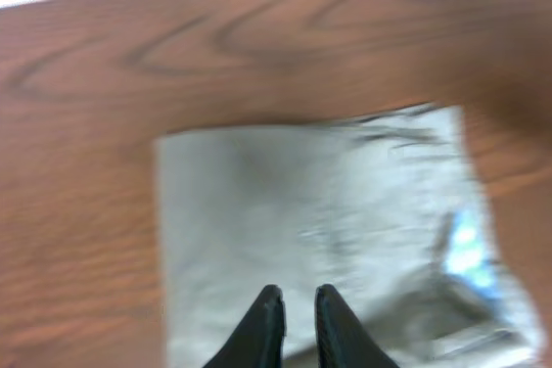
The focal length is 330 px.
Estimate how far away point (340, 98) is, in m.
0.35
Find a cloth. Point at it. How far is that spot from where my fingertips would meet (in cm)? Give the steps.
Where the fingertips would meet: pixel (296, 302), depth ≈ 9.5 cm
Cloth: pixel (305, 208), depth ≈ 31.2 cm
Forward = object depth - fingertip depth = 31.2 - 9.5 = 21.7 cm
Right of the fingertips ≈ 0.6 cm
Down from the fingertips ≈ -1.2 cm
Total distance = √(forward² + right² + down²) = √(21.7² + 0.6² + (-1.2)²) = 21.7 cm
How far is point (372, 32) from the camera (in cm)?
37.6
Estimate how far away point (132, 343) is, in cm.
27.0
